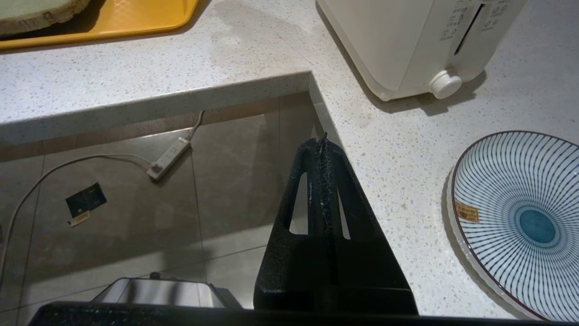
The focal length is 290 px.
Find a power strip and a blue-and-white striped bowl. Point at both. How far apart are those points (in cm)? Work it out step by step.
Power strip: pixel (161, 165), depth ≈ 122.2 cm
Blue-and-white striped bowl: pixel (513, 189), depth ≈ 28.8 cm
Gap across the image ≈ 76.8 cm
Depth gap = 122.2 − 28.8 = 93.4 cm
Distance = √(gap across the image² + depth gap²) = √(76.8² + 93.4²) = 120.9 cm
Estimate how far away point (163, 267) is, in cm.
105.1
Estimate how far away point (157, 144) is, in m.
1.307
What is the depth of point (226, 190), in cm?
121.1
